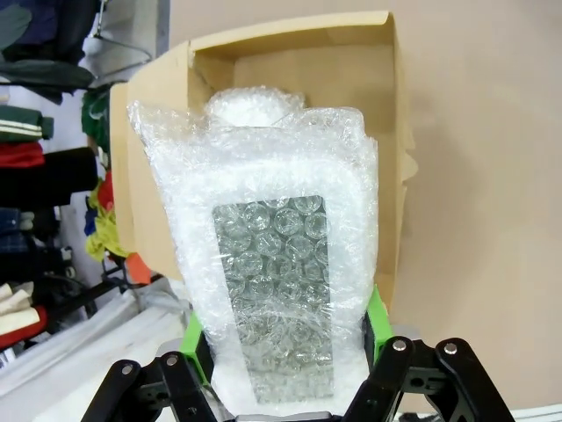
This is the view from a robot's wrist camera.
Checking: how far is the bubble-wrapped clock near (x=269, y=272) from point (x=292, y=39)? 9.0 inches
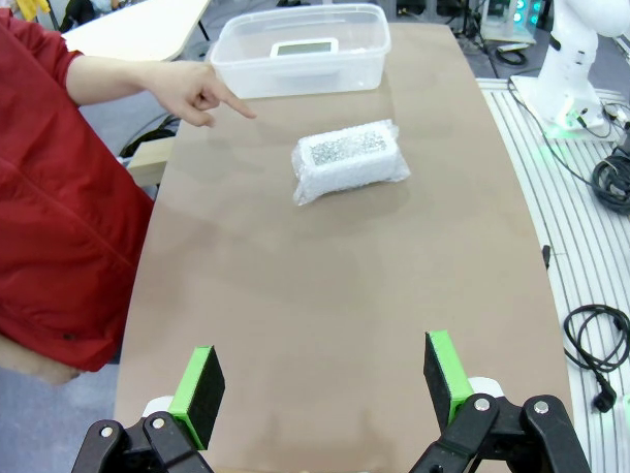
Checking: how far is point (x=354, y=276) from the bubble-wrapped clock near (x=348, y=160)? 6.4 inches
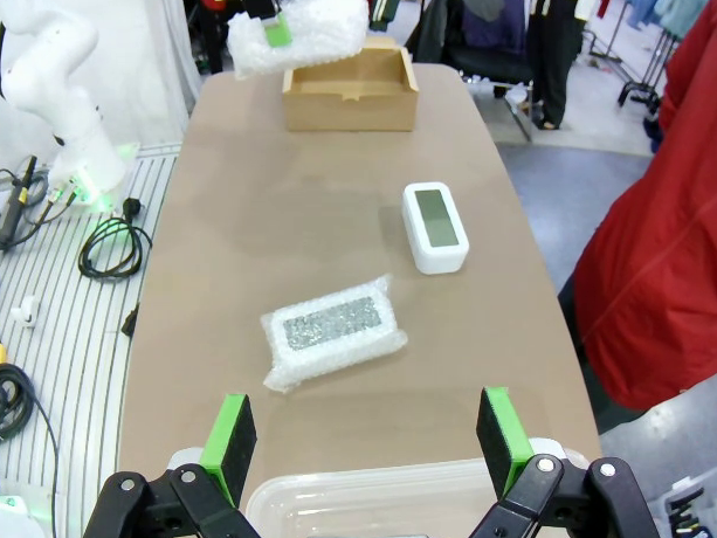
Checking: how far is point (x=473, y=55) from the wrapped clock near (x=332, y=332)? 82.0 inches
